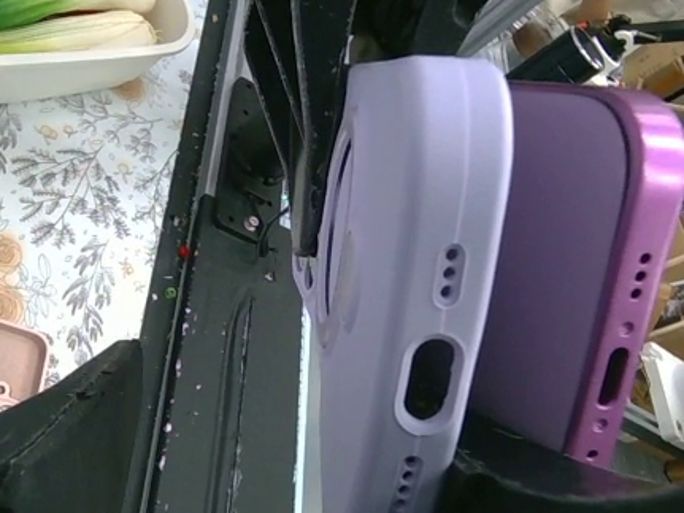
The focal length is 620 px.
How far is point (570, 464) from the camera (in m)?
0.077
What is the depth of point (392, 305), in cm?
7.7
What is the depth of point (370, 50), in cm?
17.3
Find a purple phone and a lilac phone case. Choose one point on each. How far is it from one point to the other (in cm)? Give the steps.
Purple phone: pixel (568, 256), depth: about 7.7 cm
Lilac phone case: pixel (410, 288), depth: about 7.5 cm
Gap across the image: about 2.1 cm
Depth gap = 7.7 - 7.5 = 0.2 cm
Distance = sqrt(gap across the image^2 + depth gap^2) = sqrt(2.1^2 + 0.2^2) = 2.1 cm
